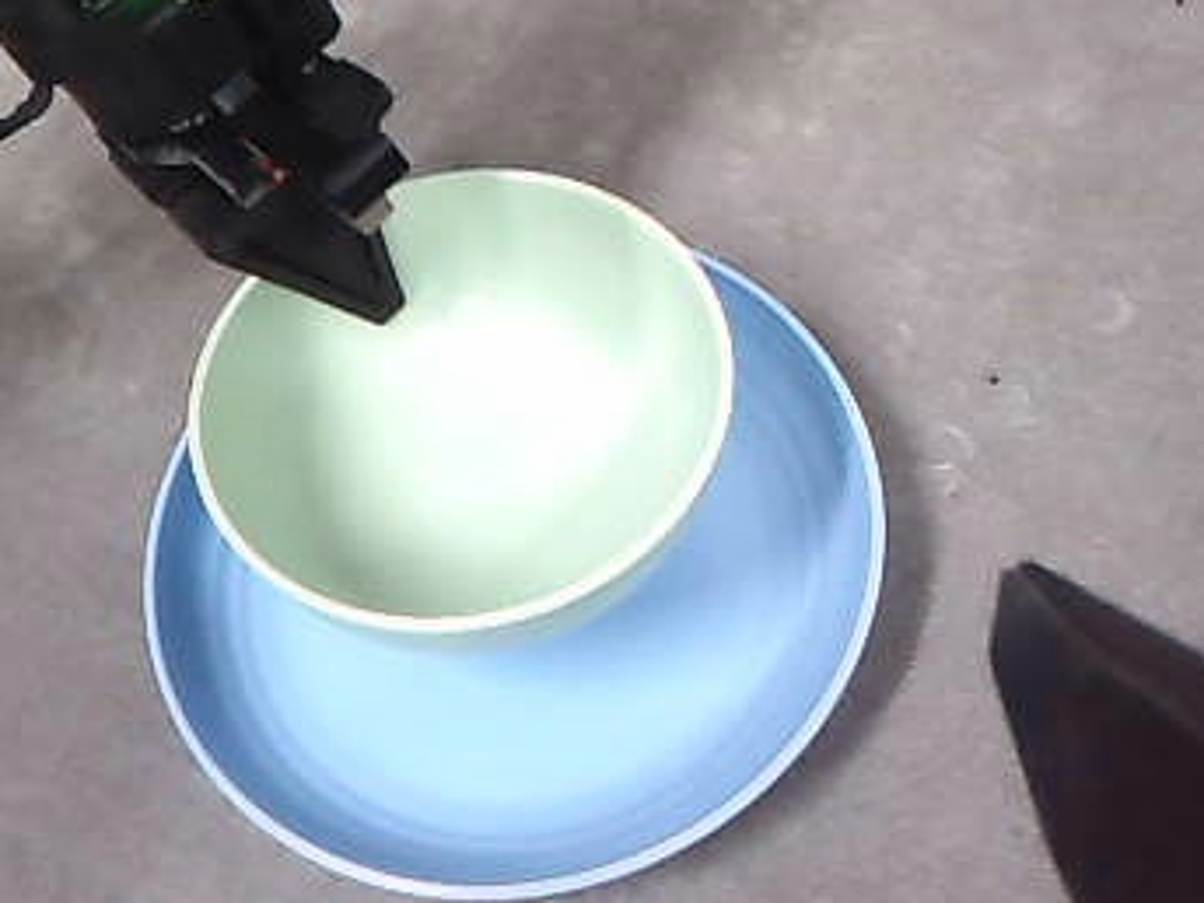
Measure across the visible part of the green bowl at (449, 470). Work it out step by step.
Physical span: about 13.1 cm
Opposite edges: (243, 553), (698, 263)
Span in pixels = sqrt((698 - 243)^2 + (553 - 263)^2) = 540 px
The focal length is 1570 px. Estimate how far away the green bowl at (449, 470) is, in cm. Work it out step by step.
Depth = focal length * physical span / span in pixels = 1570 * 13.1 / 540 = 38.1 cm
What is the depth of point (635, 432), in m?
0.402
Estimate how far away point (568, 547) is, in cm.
39.8
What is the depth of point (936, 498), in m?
0.428
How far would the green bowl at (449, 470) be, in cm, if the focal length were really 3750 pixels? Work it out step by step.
Depth = focal length * physical span / span in pixels = 3750 * 13.1 / 540 = 91.0 cm
